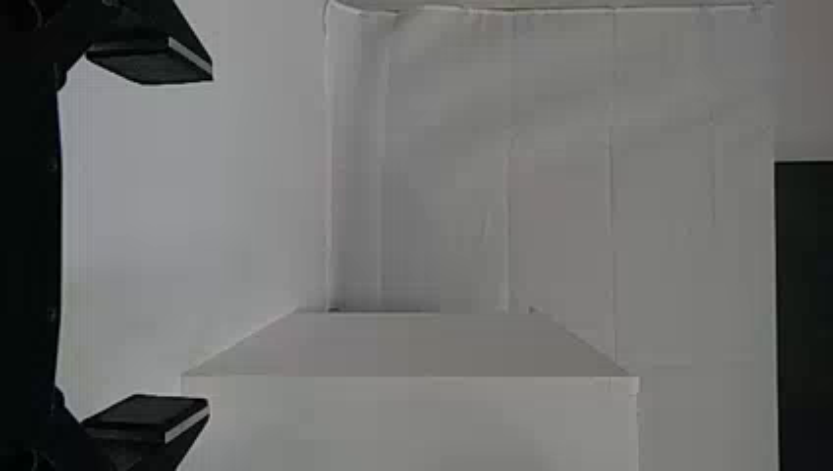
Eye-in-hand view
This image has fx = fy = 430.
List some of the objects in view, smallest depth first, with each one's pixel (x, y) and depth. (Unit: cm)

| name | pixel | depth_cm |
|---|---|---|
| white fabric sheet | [608, 173] | 95.3 |
| black panel | [804, 191] | 98.2 |

